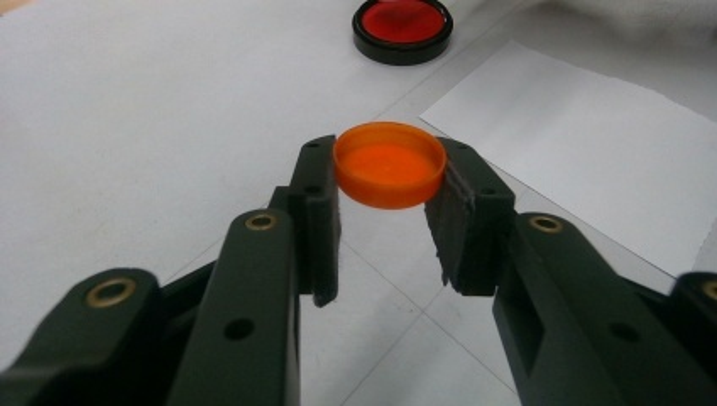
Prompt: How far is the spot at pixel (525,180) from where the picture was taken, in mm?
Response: about 192 millimetres

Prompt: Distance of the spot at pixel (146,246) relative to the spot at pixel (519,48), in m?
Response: about 0.260 metres

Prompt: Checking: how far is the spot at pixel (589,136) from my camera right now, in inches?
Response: about 8.1 inches

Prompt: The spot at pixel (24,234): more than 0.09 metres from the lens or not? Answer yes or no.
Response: yes

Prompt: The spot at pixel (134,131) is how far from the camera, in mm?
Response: about 217 millimetres

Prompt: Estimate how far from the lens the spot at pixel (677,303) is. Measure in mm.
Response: about 65 millimetres

